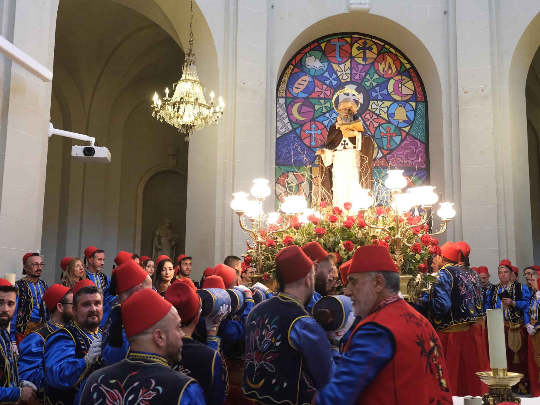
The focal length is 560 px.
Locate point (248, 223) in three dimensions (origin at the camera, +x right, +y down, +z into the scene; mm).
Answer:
(-419, 405, 10731)

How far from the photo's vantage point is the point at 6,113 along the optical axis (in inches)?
323

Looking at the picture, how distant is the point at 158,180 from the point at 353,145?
978cm

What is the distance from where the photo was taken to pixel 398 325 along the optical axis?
7.74ft

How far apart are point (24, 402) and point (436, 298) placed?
409 centimetres

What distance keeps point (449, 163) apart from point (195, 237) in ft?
18.1

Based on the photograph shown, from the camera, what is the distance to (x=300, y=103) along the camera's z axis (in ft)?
41.7

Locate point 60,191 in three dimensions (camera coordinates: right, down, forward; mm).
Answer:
(-5855, -301, 15595)

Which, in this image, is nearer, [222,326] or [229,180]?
[222,326]

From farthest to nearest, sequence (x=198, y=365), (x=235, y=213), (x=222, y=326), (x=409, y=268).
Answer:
(x=235, y=213) → (x=409, y=268) → (x=222, y=326) → (x=198, y=365)

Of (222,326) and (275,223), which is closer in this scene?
(222,326)

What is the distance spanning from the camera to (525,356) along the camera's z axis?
8.87 metres

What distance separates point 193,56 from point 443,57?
5508 mm

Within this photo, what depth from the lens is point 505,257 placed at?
11.1 m

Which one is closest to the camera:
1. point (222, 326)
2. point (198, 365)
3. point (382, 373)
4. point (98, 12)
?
point (382, 373)

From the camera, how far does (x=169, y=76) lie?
54.8ft

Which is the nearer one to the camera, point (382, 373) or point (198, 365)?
point (382, 373)

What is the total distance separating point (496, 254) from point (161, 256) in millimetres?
7081

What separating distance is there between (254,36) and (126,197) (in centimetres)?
738

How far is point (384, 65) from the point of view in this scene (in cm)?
1303

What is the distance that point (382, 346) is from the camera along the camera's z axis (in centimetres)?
231

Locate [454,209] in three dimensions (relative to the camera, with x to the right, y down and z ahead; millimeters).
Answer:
(3826, 135, 11635)

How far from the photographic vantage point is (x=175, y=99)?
9.76 meters
